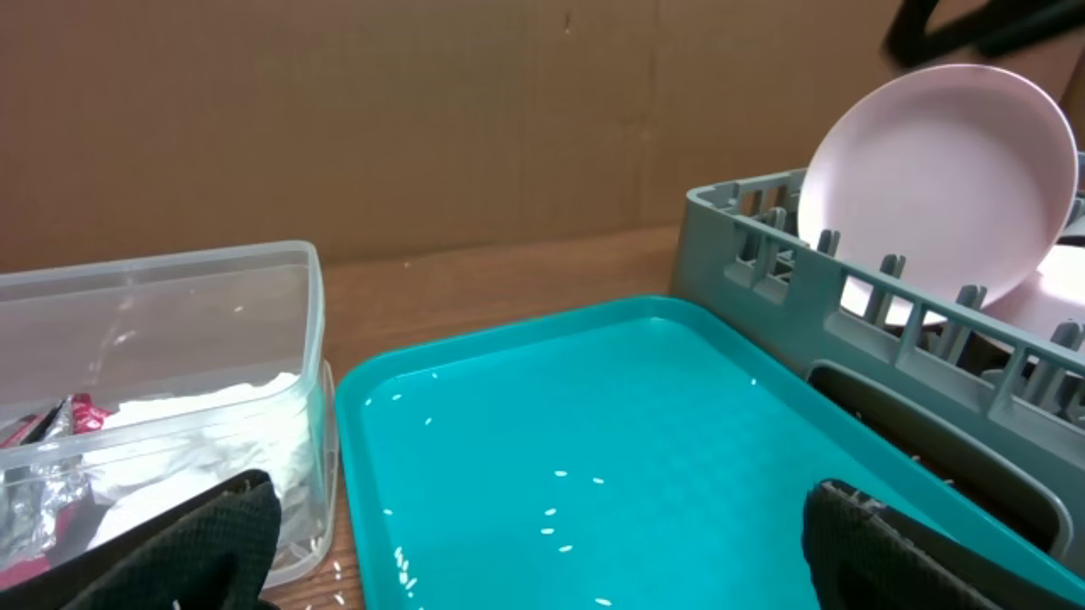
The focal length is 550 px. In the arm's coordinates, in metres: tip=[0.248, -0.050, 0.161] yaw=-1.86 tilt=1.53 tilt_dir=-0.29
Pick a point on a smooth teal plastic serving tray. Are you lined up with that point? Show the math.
Smooth teal plastic serving tray: at (589, 449)
Where the gripper would land if it went straight down: below the picture
Offset right in the picture ≈ 0.030 m
Offset up in the picture ≈ 0.190 m
Picture right, in the arm's axes = (cos(yaw), sin(yaw)) = (cos(-1.86), sin(-1.86)) = (-0.285, -0.958)
Picture up, in the arm's axes = (-sin(yaw), cos(yaw)) = (0.958, -0.285)
Move = offset right × picture right + offset up × picture up = 0.030 × (-0.285, -0.958) + 0.190 × (0.958, -0.285) = (0.173, -0.083) m
New position = tip + move = (0.248, -0.050) + (0.173, -0.083) = (0.421, -0.133) m
Length of the move = √(0.173² + (-0.083)²) = 0.192 m
Lined up (within 0.02 m)? 0.192 ≥ 0.02, so no
